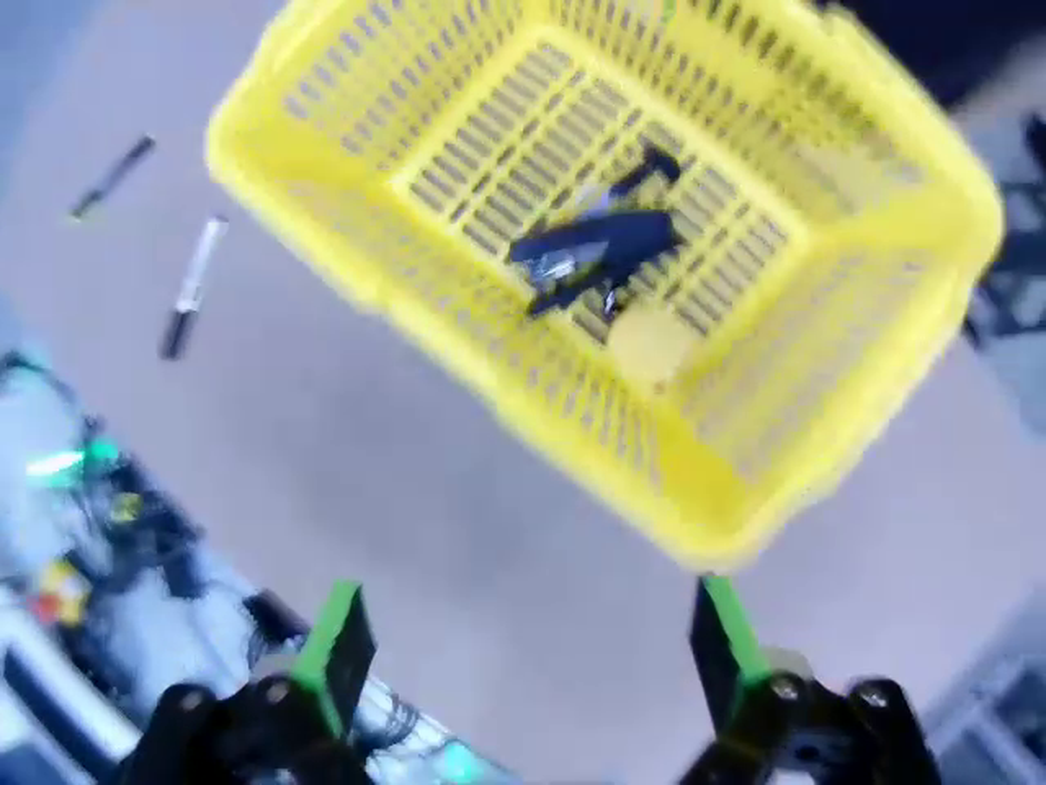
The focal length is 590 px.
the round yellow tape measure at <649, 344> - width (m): 0.058
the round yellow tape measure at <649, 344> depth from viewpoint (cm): 43.0
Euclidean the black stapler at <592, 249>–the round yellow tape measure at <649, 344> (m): 0.088
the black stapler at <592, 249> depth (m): 0.385
